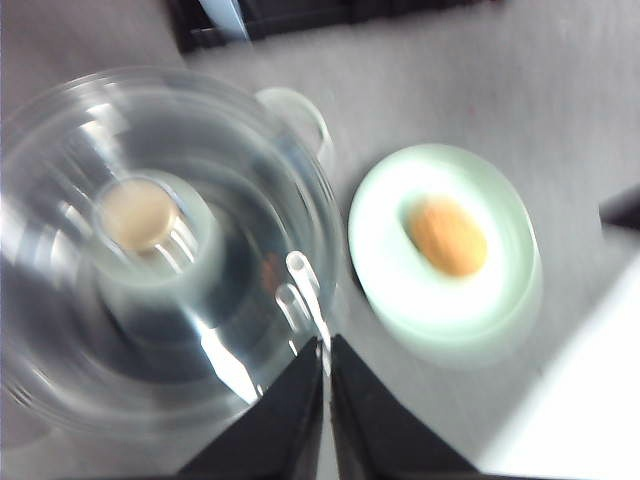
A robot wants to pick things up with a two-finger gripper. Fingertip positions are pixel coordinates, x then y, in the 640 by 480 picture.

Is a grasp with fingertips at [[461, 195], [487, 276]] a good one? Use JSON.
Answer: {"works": false, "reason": "slips"}

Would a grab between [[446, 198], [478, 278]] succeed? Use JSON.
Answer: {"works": true}

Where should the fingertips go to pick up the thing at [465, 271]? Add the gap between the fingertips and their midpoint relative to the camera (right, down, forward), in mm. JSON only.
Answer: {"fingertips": [[435, 199], [459, 282]], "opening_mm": 90, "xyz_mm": [118, 2, 469]}

